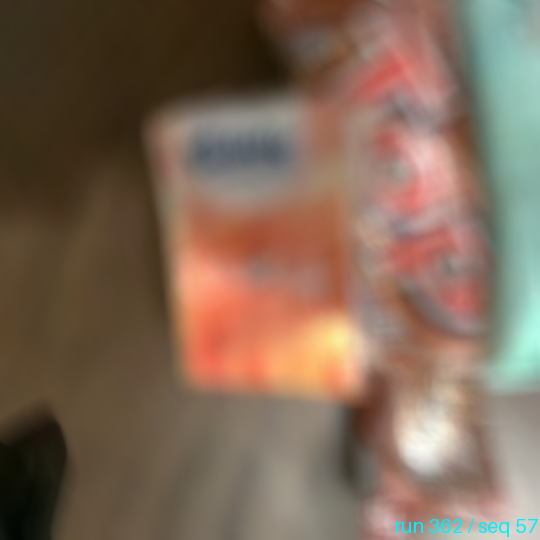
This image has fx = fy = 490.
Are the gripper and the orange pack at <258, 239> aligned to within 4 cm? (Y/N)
Y
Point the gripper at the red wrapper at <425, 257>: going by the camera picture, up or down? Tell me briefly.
Needs to go up.
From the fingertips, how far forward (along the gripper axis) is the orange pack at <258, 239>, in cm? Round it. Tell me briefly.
About 5 cm.
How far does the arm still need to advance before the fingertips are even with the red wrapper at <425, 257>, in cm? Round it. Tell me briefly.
Looks like 6 cm.
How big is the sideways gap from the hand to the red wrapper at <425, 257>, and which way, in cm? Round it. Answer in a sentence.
It comes to 4 cm right.
